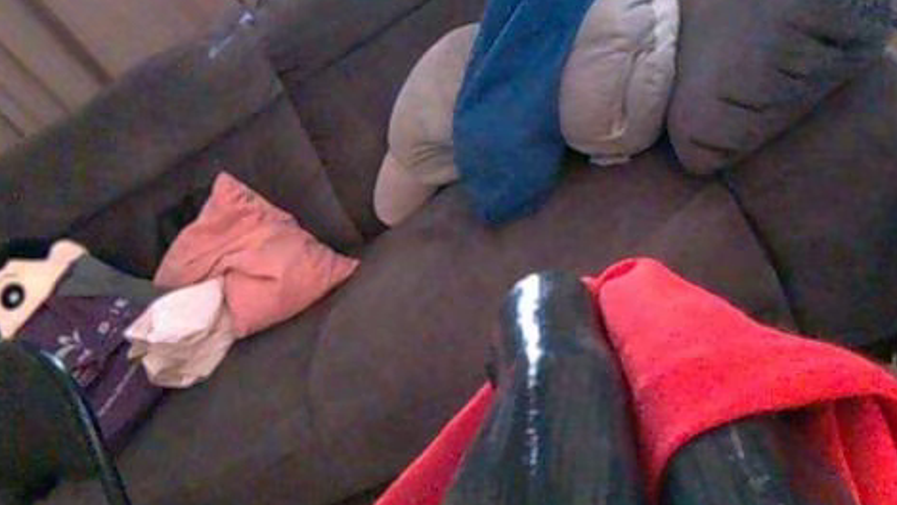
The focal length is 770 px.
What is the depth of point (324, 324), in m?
1.15
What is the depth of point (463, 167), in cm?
98.8
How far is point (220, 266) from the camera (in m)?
1.32
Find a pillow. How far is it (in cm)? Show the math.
Position in the image: (249, 241)
Edges: (229, 307), (290, 215)
Size in pixels = sqrt((290 - 229)^2 + (307 - 215)^2) = 110 px
True size ≈ 19.9 cm
Depth = focal length * true size / size in pixels = 770 * 19.9 / 110 = 139.3 cm
